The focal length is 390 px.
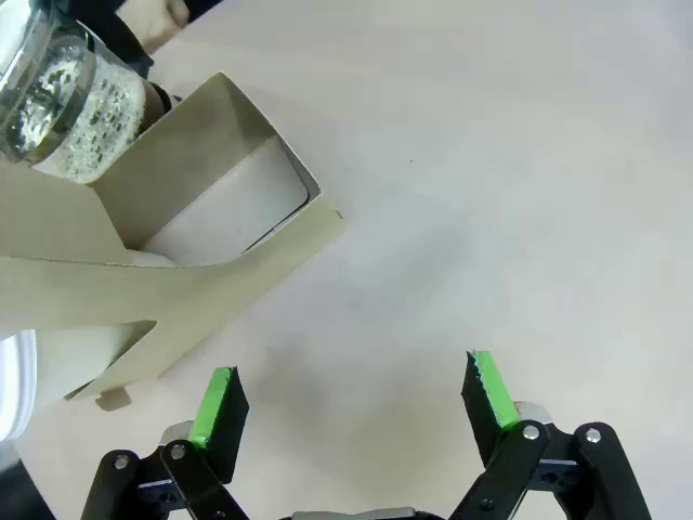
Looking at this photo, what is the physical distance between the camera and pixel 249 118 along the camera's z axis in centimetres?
21.2

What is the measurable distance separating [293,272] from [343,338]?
0.052m

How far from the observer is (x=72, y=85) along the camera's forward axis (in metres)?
0.143

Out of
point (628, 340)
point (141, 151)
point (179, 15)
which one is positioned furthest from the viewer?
point (179, 15)

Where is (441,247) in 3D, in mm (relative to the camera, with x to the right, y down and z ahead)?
(59, -11, 237)

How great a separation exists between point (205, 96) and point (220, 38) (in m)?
0.146

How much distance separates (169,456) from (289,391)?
161mm

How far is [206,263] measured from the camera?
0.842 ft

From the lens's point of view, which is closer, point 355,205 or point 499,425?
point 499,425

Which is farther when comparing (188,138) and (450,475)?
(450,475)

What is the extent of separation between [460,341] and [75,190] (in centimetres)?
22.8

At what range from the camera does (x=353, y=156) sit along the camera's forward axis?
9.80 inches

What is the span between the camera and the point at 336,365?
0.241m

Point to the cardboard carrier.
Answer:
(207, 272)

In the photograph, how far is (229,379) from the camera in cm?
12.4

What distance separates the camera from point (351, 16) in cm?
25.8

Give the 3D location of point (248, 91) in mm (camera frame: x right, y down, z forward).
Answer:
(-72, -129, 265)

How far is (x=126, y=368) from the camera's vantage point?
0.194 m
